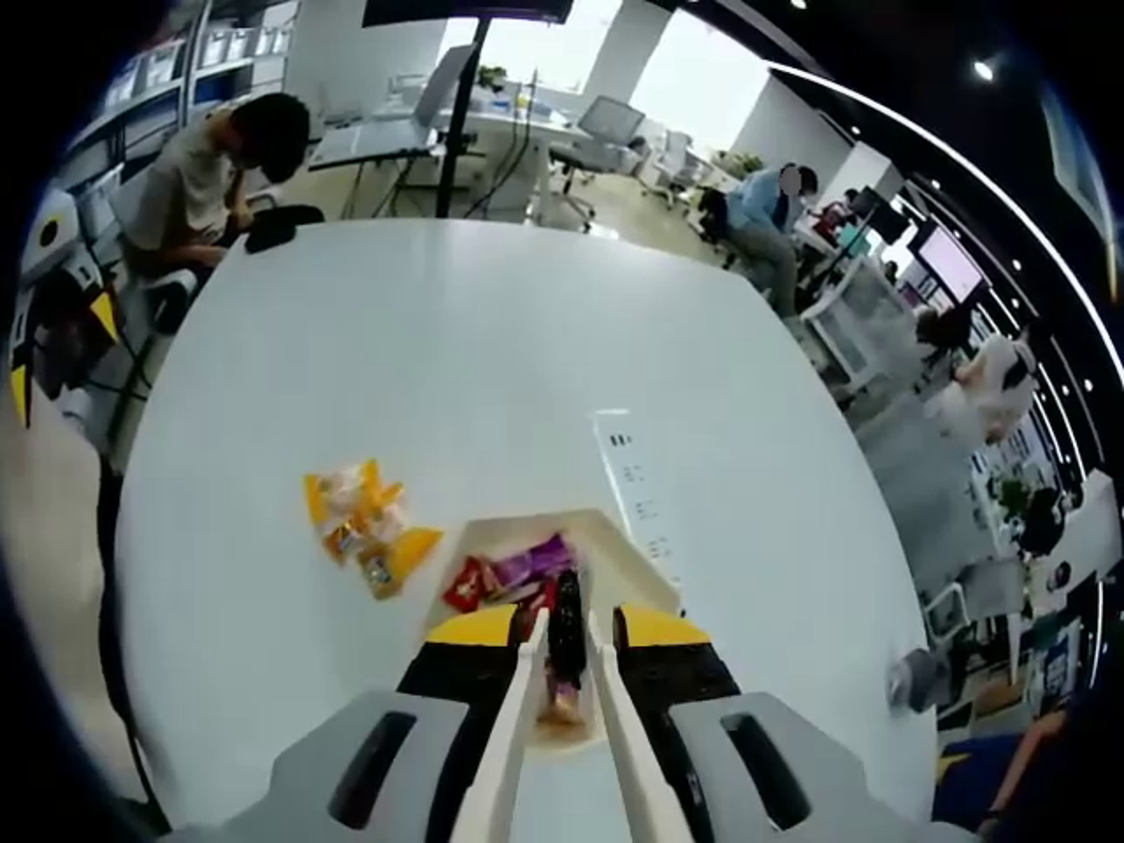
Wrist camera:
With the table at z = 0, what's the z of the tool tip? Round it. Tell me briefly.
I'd estimate 7 inches.

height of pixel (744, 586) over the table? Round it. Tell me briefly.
It's 0 inches up.

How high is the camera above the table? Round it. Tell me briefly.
The camera is at 12 inches.

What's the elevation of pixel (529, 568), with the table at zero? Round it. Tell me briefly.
It's 1 inch up.

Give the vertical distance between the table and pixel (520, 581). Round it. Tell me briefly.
Its height is 1 inch.

